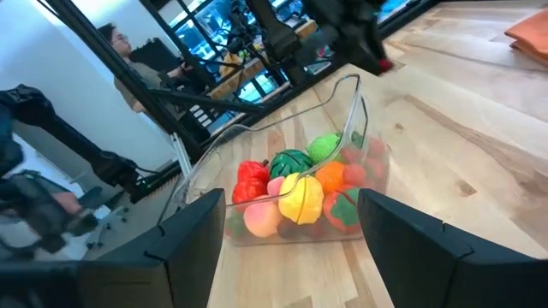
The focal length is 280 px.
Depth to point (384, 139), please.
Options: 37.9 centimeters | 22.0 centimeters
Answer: 37.9 centimeters
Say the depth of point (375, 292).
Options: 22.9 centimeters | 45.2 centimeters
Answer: 22.9 centimeters
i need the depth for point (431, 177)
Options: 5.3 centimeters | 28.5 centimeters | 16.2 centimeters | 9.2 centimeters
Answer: 28.5 centimeters
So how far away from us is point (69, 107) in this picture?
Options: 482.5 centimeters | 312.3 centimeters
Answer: 312.3 centimeters
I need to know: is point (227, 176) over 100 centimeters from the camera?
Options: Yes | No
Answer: No
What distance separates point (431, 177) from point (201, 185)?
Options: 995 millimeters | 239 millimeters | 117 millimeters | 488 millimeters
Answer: 488 millimeters
